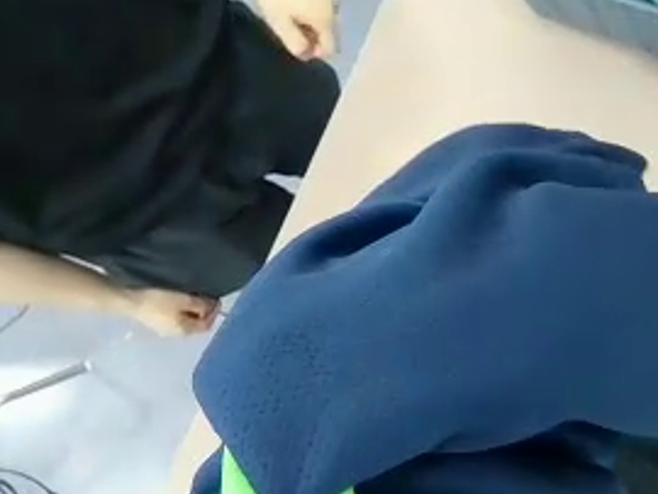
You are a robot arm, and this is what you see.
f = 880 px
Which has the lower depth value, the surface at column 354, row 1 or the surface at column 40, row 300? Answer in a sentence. Of the surface at column 40, row 300 and the surface at column 354, row 1, the one nearer the lens is the surface at column 40, row 300.
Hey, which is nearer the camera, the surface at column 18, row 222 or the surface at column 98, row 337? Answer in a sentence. In the comparison between the surface at column 18, row 222 and the surface at column 98, row 337, the closer to the camera is the surface at column 18, row 222.
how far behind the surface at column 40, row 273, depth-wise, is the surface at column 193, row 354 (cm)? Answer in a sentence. Along the optical axis, the surface at column 193, row 354 lies beyond the surface at column 40, row 273 by 95.1cm.
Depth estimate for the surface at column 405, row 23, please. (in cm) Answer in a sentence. The range from the camera to the surface at column 405, row 23 is 75.5cm.
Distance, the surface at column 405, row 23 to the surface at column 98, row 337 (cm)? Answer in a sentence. The distance of the surface at column 405, row 23 from the surface at column 98, row 337 is about 141.2cm.
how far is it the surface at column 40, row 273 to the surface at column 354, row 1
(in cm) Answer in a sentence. The straight-line distance between the surface at column 40, row 273 and the surface at column 354, row 1 is 114.9cm.
